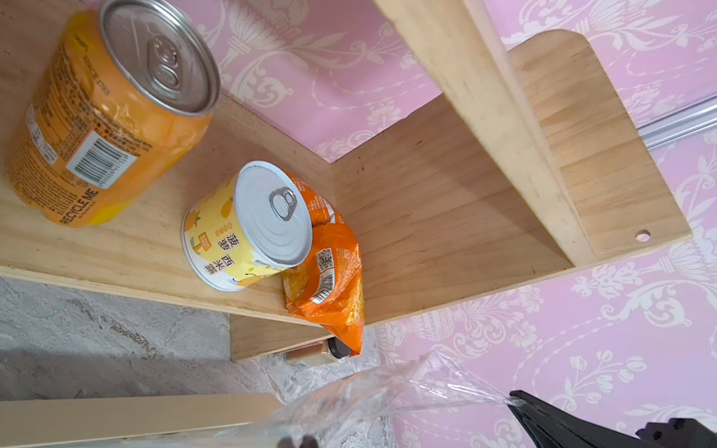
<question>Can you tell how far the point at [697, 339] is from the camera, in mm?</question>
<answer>approx. 643 mm</answer>
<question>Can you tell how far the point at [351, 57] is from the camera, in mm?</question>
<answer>approx. 441 mm</answer>
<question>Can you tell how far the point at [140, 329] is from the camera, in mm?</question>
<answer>approx. 402 mm</answer>
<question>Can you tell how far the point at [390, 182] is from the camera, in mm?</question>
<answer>approx. 422 mm</answer>
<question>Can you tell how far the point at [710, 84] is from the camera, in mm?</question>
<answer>approx. 651 mm</answer>
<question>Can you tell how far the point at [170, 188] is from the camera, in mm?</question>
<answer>approx. 258 mm</answer>
